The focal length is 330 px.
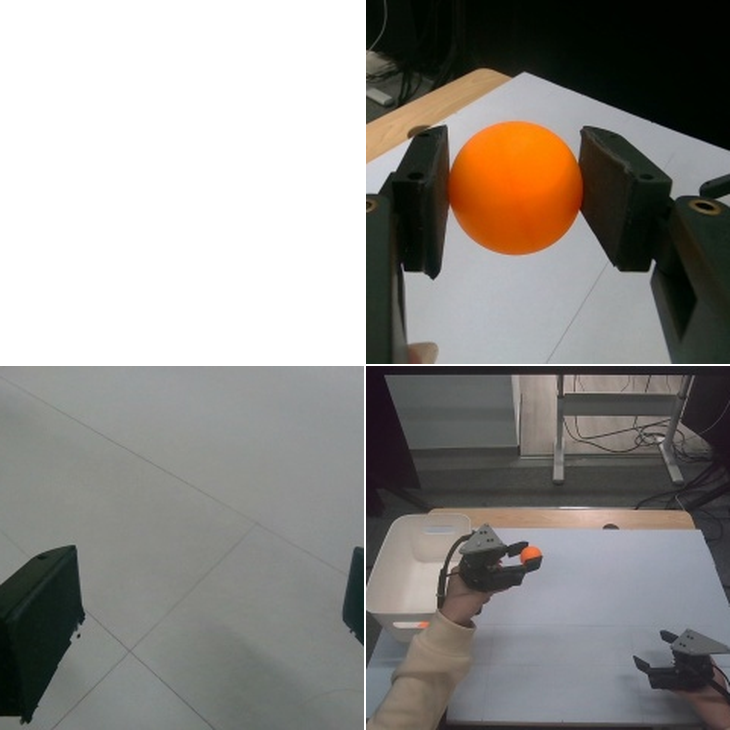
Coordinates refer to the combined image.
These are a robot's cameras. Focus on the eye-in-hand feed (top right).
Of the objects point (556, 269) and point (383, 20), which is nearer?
point (556, 269)

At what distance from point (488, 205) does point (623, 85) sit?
1.24 m

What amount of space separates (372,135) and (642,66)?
96.4 cm

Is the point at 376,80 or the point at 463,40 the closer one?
the point at 463,40

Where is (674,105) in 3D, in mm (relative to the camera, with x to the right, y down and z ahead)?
(407, -252, 1161)

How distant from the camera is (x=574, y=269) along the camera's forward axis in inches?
13.06

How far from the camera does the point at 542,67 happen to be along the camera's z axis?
1442mm

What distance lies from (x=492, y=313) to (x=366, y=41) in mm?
1995

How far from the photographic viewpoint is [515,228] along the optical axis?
0.313 ft

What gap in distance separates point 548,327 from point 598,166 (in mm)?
223

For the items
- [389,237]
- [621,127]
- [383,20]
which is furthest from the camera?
[383,20]

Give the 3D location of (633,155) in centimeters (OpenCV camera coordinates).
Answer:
(2.3, -0.7, 9.6)

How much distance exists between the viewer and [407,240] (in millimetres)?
80

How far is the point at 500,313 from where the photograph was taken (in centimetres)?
28.3

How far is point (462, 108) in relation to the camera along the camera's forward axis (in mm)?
515

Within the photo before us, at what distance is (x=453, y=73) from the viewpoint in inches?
62.60

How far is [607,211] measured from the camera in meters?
0.10
